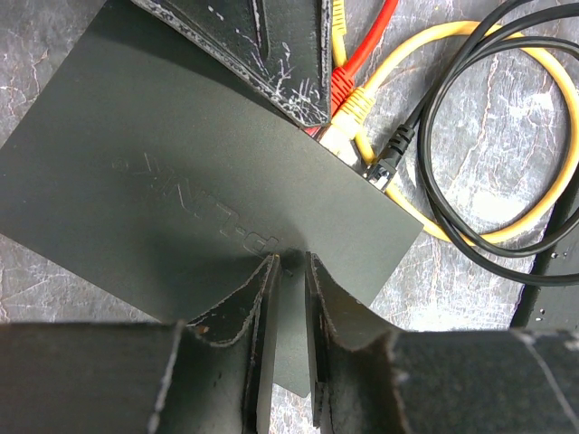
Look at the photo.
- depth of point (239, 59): 0.124 m.
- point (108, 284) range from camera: 0.155 m.
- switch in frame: Yes.
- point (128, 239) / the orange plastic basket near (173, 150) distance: Not in frame.
